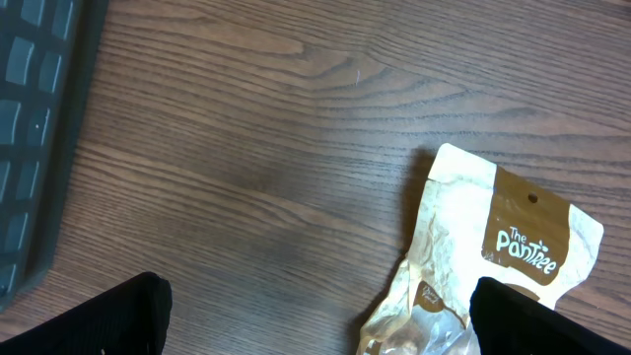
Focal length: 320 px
Check the distance from my fingertips to the packet. (in cm)
16.1 centimetres
How far in front of the end effector tip, along its axis, is the dark grid? (in cm)
13.2 centimetres
To get my fingers lined up with the dark grid, which way and how far do I move sideways? (in cm)
17.7 centimetres left
